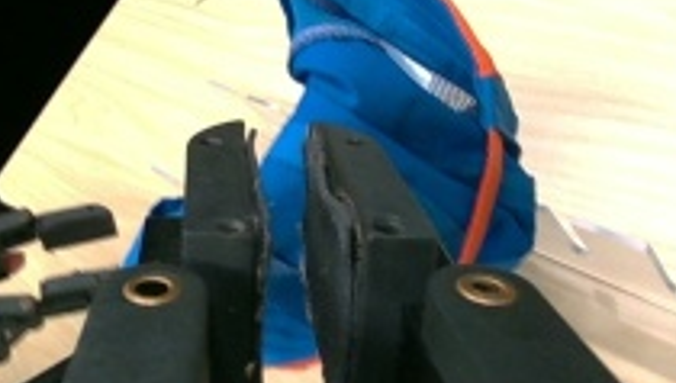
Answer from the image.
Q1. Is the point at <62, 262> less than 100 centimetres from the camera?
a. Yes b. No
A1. a

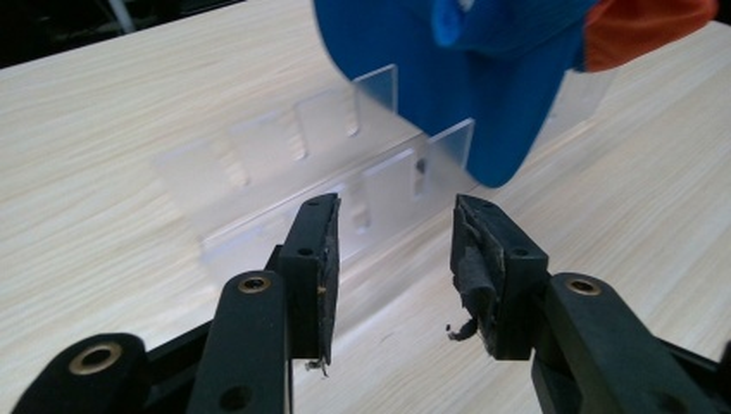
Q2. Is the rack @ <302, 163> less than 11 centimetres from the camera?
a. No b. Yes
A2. a

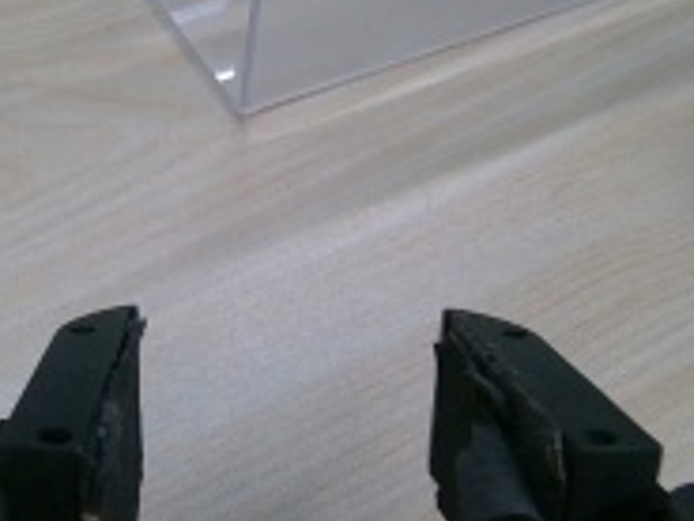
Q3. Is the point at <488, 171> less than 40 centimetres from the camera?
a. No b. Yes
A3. b

